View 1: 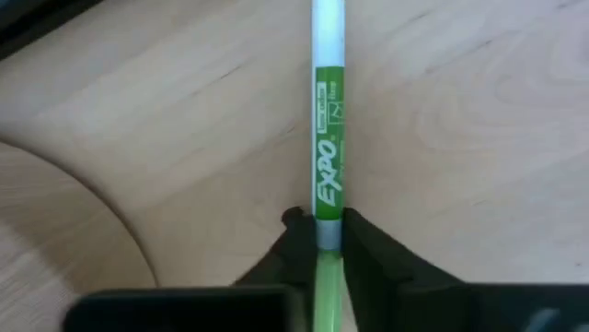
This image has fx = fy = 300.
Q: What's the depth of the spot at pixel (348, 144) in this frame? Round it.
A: 10 centimeters.
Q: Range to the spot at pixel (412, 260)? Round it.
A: 7 centimeters.
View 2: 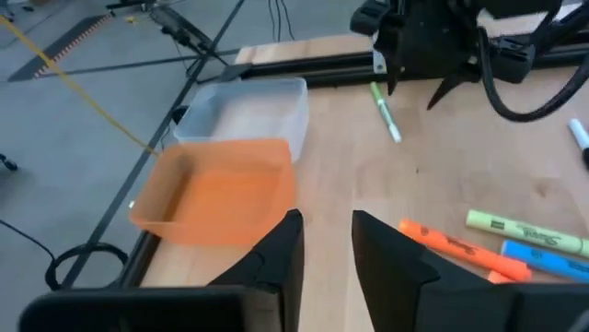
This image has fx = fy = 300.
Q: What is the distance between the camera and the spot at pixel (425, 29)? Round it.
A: 25 centimeters.
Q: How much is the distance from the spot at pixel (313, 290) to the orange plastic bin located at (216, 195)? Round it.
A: 19 centimeters.
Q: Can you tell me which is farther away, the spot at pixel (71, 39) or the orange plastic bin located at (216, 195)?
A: The spot at pixel (71, 39).
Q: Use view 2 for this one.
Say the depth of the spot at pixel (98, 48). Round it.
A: 326 centimeters.
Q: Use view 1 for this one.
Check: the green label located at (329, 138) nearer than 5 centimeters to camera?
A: No.
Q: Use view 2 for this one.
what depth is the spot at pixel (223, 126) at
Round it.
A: 52 centimeters.
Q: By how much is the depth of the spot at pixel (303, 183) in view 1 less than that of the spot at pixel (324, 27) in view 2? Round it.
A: 239 centimeters.
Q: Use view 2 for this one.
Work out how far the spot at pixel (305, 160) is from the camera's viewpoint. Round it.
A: 43 centimeters.
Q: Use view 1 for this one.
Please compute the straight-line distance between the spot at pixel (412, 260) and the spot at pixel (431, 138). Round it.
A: 4 centimeters.
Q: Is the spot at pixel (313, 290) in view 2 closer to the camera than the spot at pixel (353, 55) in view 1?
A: No.
